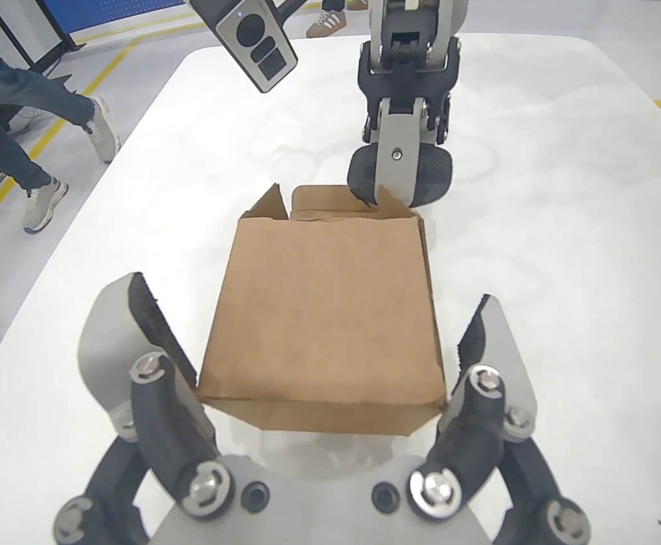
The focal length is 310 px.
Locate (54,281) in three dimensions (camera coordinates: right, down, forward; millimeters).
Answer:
(-223, 7, 232)

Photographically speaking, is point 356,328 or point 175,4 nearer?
point 356,328

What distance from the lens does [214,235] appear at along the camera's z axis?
0.806ft

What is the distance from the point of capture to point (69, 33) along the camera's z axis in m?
2.519

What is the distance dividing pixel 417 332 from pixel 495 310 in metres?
0.032

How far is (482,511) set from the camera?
134 mm

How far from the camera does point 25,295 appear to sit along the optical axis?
104.7 centimetres

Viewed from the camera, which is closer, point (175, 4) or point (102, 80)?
point (102, 80)

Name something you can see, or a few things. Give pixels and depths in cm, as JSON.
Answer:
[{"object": "carton", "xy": [324, 298], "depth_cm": 11.1}]

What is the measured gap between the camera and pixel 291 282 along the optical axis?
0.115 m

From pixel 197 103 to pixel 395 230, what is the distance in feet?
1.191

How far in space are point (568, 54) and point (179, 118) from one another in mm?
500

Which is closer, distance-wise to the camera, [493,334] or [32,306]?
[493,334]

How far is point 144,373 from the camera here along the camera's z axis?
0.076 metres

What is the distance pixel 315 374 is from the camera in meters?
0.096

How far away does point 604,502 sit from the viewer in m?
0.131

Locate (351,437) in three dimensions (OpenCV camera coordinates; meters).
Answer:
(0.011, 0.087, 0.156)

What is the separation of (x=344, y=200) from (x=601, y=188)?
21.7cm
